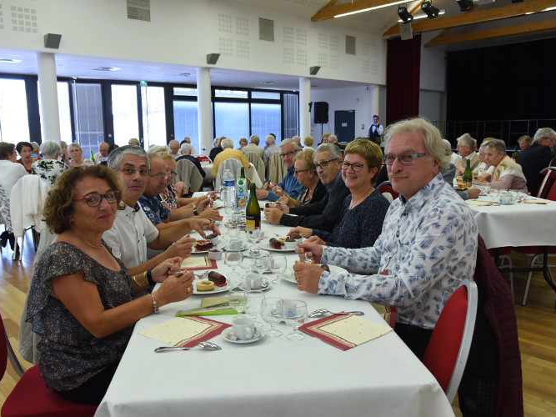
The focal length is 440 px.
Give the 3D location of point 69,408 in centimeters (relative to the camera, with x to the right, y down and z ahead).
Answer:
(-75, 71, 156)

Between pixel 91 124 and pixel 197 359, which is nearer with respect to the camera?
pixel 197 359

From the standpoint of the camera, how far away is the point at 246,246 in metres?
2.48

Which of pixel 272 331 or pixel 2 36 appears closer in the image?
pixel 272 331

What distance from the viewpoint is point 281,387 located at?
1.10 m

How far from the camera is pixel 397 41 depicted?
1482cm

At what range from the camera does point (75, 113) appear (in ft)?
38.7

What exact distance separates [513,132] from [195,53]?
1240 cm

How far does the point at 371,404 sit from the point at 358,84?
15.5 metres

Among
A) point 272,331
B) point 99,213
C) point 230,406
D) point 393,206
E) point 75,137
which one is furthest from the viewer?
point 75,137

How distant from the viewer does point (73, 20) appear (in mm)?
8027

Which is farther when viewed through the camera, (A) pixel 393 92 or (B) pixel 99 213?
(A) pixel 393 92

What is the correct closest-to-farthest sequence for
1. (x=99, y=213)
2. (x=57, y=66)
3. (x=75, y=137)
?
(x=99, y=213), (x=57, y=66), (x=75, y=137)

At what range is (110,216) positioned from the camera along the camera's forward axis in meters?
1.75

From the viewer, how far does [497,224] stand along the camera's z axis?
3773 millimetres

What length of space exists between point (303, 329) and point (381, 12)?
45.3ft

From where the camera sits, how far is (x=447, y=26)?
13.0 m

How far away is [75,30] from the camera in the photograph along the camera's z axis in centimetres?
806

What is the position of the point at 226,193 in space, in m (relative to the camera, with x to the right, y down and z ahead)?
(-0.53, -0.16, 4.45)

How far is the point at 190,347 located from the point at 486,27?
58.2 ft

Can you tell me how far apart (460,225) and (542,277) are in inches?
148

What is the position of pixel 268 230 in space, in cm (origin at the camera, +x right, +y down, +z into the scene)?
(-6, 15, 306)

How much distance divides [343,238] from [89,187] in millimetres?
1498
